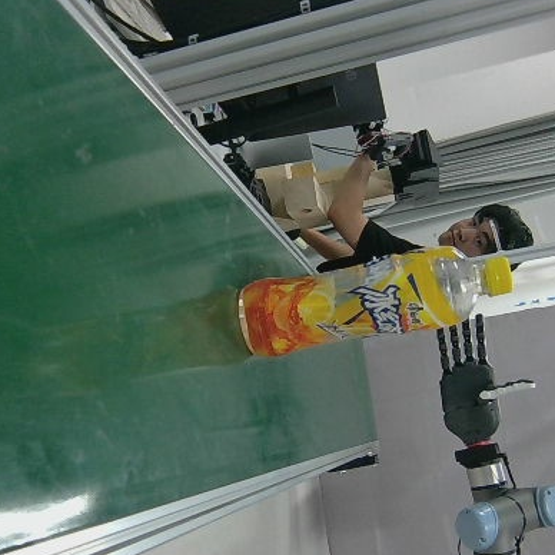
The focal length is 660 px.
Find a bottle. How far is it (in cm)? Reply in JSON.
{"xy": [422, 288], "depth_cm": 53.9}
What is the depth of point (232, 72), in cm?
67.9
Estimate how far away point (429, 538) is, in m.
1.684
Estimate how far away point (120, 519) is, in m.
0.298
